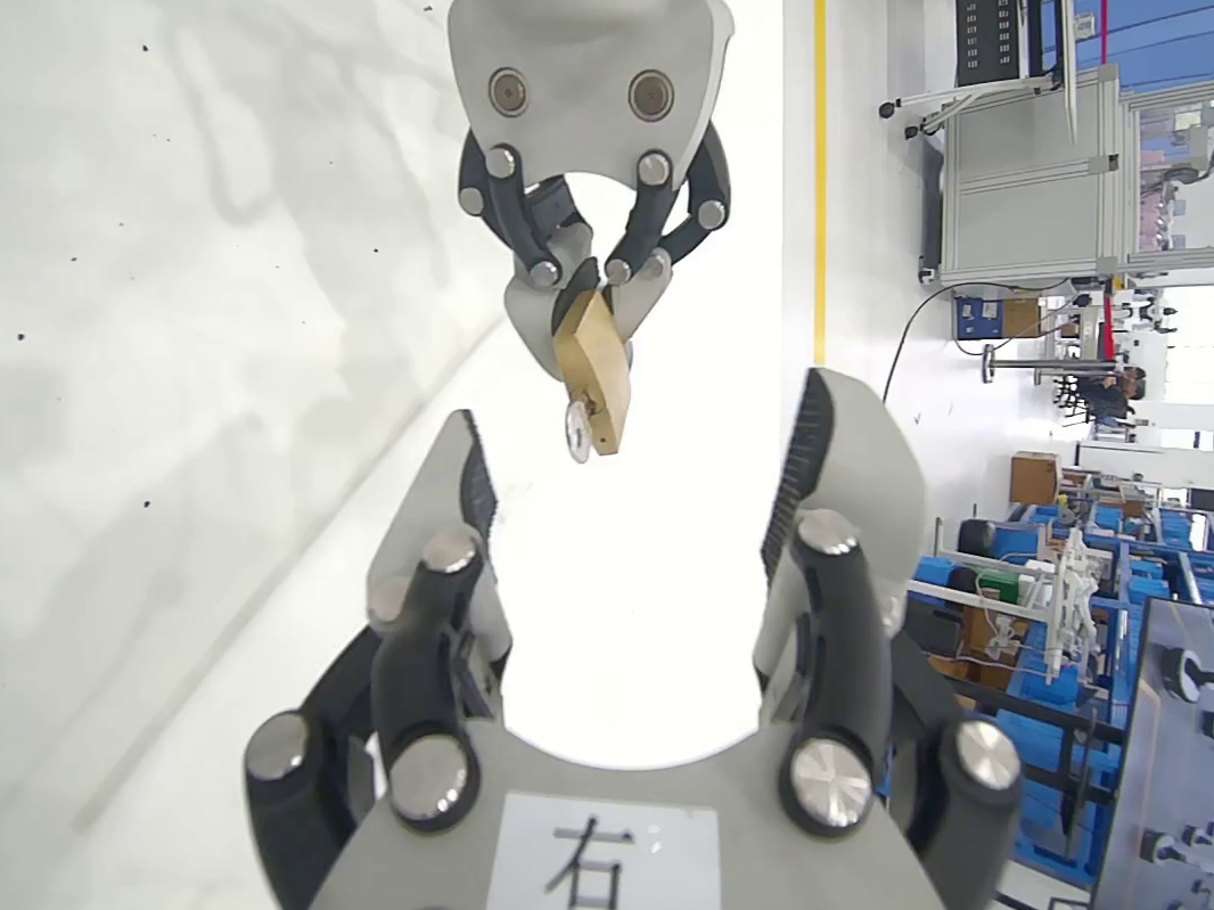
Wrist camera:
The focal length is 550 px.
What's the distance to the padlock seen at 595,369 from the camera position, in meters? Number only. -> 0.172
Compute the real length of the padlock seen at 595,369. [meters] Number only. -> 0.044
